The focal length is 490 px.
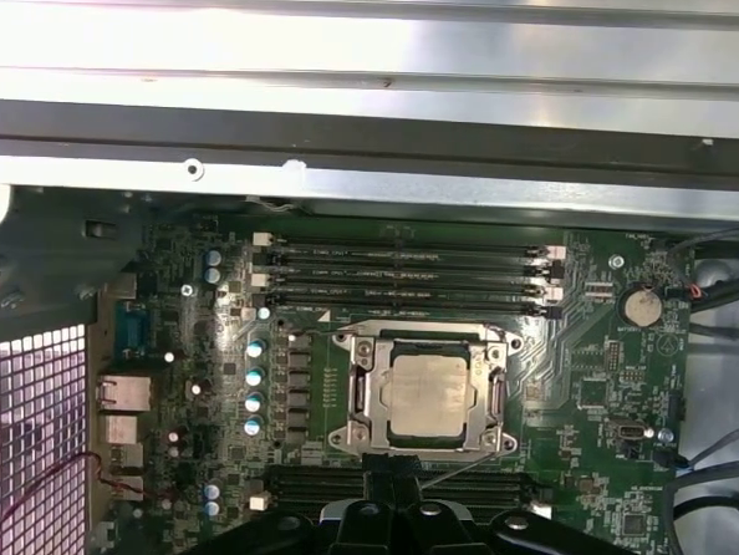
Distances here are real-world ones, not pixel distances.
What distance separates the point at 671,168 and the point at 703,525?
0.28 m

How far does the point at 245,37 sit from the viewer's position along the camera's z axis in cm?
28.5

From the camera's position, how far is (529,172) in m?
0.12

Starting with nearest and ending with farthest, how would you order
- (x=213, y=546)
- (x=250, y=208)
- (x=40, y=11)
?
1. (x=213, y=546)
2. (x=250, y=208)
3. (x=40, y=11)

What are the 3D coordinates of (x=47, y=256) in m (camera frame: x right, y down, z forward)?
(-0.103, -0.007, 0.155)

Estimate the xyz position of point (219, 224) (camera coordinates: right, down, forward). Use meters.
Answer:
(-0.080, -0.028, 0.262)

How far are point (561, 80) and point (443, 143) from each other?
0.718 feet

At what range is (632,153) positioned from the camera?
0.377 feet

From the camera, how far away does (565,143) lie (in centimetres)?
11.4

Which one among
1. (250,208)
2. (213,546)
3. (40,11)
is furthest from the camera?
(40,11)

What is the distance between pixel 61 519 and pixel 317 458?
0.400 feet

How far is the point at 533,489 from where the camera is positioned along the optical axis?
26.3 cm

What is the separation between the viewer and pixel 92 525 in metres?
0.23

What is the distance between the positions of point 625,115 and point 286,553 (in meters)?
0.30

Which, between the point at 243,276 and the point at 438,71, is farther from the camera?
the point at 438,71

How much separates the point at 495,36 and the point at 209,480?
0.30 meters

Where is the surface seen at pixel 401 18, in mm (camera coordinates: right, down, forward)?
(18, -151, 287)

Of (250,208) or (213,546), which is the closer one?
(213,546)

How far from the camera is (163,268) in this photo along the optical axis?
262mm

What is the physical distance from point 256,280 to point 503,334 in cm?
13.3

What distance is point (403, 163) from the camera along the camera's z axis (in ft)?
0.37

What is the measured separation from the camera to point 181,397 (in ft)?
0.87

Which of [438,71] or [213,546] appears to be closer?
[213,546]
